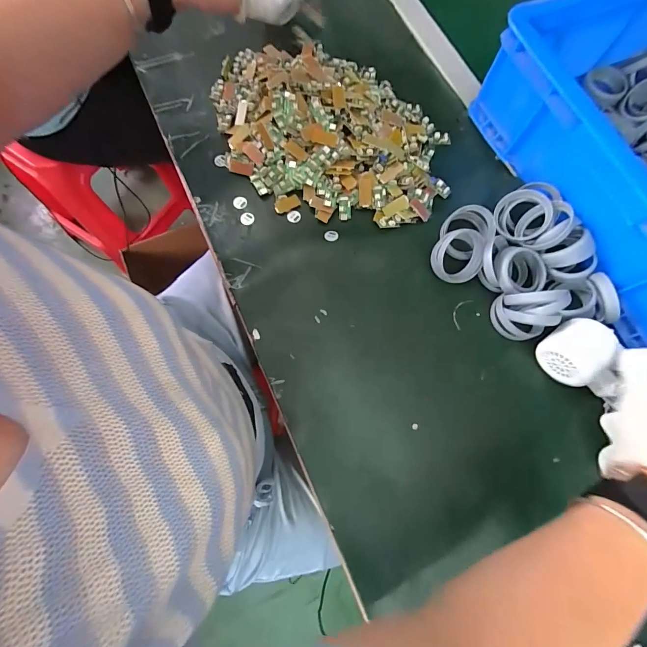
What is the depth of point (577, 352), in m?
0.346
